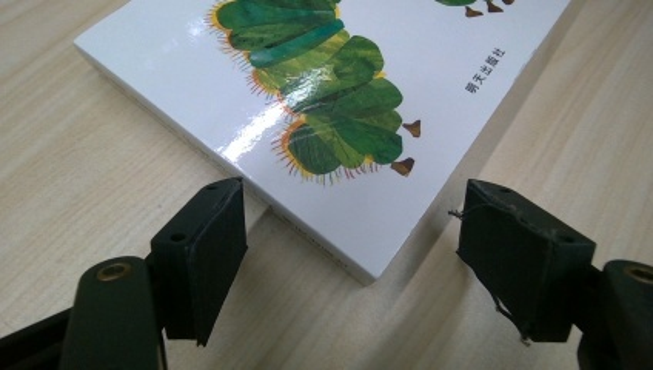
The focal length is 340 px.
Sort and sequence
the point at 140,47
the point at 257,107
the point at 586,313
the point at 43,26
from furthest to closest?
the point at 43,26
the point at 140,47
the point at 257,107
the point at 586,313

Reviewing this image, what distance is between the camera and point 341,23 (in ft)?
0.379

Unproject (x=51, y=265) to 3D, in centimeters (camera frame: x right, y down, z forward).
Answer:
(-8.6, 2.5, 10.3)

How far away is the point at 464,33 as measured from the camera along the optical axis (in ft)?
0.389

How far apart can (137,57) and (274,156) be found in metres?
0.069

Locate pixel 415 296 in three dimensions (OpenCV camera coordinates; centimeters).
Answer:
(2.8, 3.5, 10.4)

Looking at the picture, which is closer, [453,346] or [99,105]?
[453,346]

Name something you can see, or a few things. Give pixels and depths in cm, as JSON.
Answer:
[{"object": "book", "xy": [324, 99], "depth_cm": 10.0}]

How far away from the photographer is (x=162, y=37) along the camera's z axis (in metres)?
0.119

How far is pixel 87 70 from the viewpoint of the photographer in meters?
0.132

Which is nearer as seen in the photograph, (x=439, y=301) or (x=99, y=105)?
(x=439, y=301)

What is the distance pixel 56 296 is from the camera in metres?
0.100

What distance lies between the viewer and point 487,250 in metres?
0.082

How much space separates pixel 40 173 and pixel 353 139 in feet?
0.356

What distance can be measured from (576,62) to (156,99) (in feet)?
0.559

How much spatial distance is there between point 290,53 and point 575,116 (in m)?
0.116

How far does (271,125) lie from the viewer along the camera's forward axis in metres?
0.096

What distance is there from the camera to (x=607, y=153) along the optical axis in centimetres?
12.8
